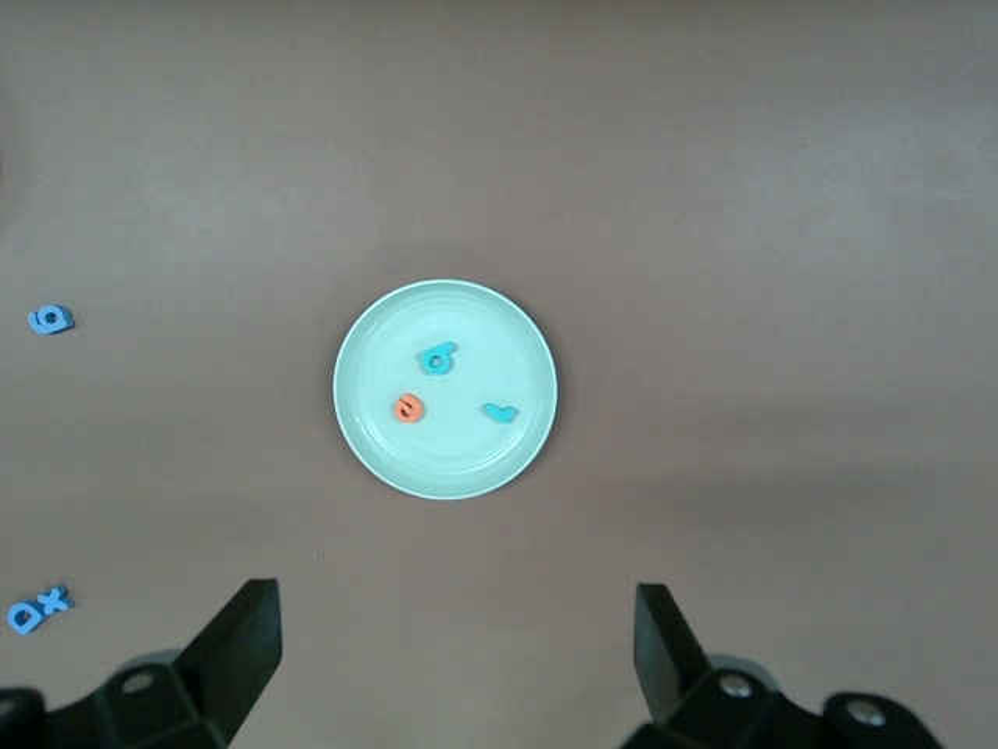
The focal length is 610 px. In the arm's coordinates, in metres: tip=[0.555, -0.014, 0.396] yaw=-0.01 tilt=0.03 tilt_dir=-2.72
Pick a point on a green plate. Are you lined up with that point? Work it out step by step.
Green plate: pixel (465, 448)
Going straight down, the gripper lands at: (497, 387)
Offset right in the image ≈ -0.030 m
Offset up in the image ≈ -0.057 m
Image right, in the arm's axes = (cos(yaw), sin(yaw)) = (cos(-0.01), sin(-0.01)) = (1.000, -0.010)
Image up, in the arm's axes = (-sin(yaw), cos(yaw)) = (0.010, 1.000)
Move = offset right × image right + offset up × image up = -0.030 × (1.000, -0.010) + (-0.057) × (0.010, 1.000) = (-0.031, -0.057) m
Target = tip + move = (0.555, -0.014) + (-0.031, -0.057) = (0.524, -0.071) m
Distance to move = √((-0.031)² + (-0.057)²) = 0.065 m
Lined up (within 0.02 m)? 0.065 ≥ 0.02, so no
